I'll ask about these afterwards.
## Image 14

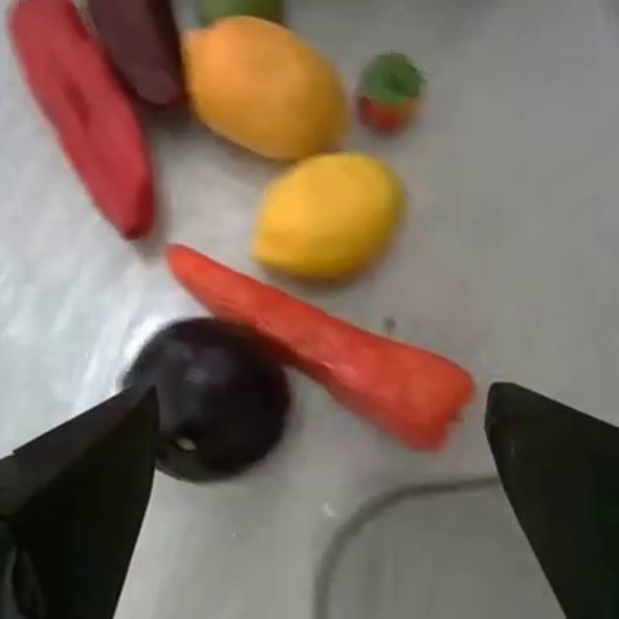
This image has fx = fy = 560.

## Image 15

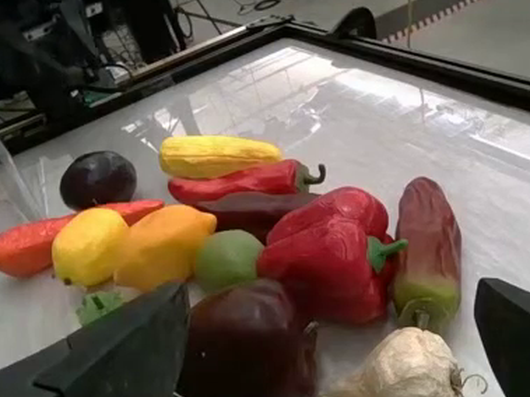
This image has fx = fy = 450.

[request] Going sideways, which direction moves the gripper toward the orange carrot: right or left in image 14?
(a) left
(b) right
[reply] (b) right
